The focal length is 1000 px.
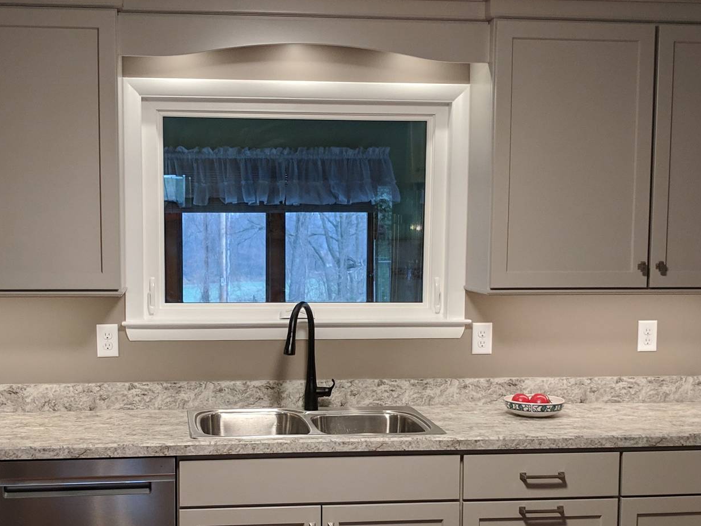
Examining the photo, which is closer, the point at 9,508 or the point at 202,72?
the point at 9,508

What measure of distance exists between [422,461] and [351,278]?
0.88 meters

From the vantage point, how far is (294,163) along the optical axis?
3.62 m

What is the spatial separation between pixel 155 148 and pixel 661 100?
1.72 m

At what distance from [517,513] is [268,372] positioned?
100 cm

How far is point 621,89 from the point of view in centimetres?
338

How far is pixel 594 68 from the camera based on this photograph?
133 inches

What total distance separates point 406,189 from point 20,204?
1373 mm

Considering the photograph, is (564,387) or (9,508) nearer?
(9,508)

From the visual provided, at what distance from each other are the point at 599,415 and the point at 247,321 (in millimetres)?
1261

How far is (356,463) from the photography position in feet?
9.78

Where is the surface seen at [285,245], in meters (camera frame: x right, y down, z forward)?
(-0.24, -0.06, 3.62)

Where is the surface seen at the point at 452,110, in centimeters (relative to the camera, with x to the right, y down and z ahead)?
(36, -54, 367)

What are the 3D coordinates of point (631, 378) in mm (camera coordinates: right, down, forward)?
(1031, 428, 3715)

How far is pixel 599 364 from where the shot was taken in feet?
12.2

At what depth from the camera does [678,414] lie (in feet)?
11.4

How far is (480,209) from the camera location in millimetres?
3451

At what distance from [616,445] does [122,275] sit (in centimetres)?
166

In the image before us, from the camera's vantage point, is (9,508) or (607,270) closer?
(9,508)

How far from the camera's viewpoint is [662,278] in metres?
3.42

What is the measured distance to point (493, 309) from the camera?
365cm
